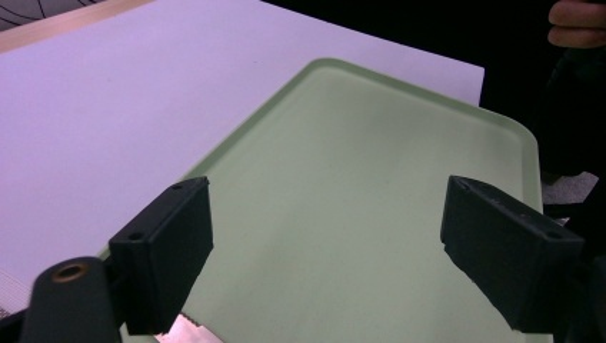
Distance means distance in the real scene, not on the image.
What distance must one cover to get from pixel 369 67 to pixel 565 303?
408mm

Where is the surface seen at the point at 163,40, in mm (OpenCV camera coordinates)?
(-184, -174, 411)

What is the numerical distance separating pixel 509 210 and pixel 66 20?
60.9 centimetres

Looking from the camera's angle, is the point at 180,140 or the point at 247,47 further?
the point at 247,47

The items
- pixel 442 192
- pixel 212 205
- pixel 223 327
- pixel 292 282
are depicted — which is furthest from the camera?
pixel 442 192

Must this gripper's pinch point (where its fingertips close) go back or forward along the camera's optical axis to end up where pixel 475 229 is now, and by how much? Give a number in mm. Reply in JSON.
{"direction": "back", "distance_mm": 28}

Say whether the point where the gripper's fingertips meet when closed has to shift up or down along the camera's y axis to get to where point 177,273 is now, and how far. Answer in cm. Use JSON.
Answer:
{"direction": "down", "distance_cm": 1.9}

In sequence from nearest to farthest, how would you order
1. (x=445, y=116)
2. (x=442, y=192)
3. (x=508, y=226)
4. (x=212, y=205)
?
(x=508, y=226), (x=212, y=205), (x=442, y=192), (x=445, y=116)

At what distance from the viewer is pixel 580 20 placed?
0.24m

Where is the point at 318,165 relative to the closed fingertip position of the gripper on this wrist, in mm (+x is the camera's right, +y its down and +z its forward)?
(4, -12, 172)

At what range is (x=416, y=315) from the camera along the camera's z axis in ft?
0.66

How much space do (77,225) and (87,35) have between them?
0.30 metres

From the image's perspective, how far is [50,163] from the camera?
0.25 meters

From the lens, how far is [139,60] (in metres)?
0.37

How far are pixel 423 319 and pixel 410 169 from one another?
5.55 inches

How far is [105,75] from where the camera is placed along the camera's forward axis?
341 millimetres

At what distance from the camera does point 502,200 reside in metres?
0.08

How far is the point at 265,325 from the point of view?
0.18 m

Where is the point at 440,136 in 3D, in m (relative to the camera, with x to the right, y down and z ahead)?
(0.154, -0.038, 0.340)

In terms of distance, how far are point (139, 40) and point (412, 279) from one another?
42.4 cm

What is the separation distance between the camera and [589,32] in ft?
0.80

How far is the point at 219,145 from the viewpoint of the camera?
0.891 ft

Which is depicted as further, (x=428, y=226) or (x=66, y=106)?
(x=66, y=106)

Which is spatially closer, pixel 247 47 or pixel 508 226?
pixel 508 226

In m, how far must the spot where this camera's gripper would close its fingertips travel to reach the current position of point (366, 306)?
0.12

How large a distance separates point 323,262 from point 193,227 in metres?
0.15

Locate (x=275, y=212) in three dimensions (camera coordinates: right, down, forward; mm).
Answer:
(-21, 32, 242)
